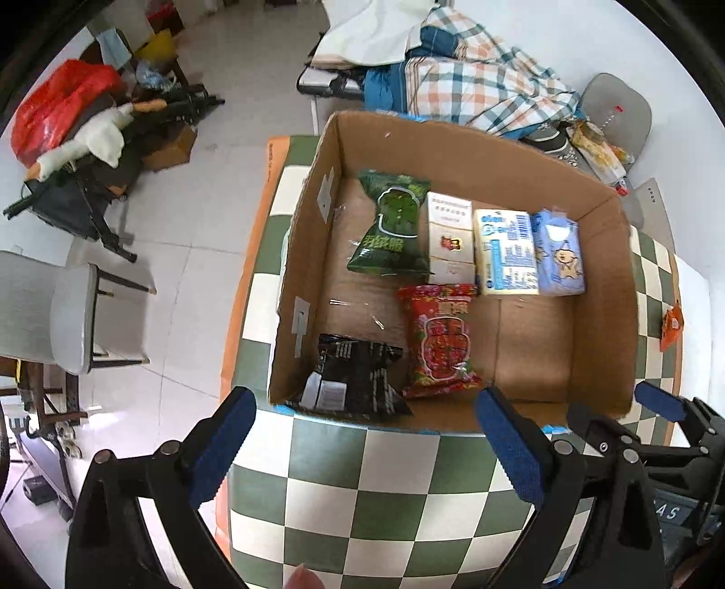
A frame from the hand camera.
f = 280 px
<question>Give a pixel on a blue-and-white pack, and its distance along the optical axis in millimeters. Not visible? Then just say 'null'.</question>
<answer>(505, 252), 258 mm</answer>
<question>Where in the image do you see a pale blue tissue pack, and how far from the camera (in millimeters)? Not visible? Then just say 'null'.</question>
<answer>(558, 254), 278 mm</answer>
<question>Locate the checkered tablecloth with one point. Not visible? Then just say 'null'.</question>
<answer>(363, 499)</answer>
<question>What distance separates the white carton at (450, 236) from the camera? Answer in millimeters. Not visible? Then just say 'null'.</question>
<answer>The picture puts the white carton at (450, 236) at a depth of 295 mm.</answer>
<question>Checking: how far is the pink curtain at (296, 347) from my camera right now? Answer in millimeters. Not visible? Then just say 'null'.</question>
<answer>null</answer>
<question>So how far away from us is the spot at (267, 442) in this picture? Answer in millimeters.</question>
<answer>The distance between the camera and the spot at (267, 442) comes out to 272 mm.</answer>
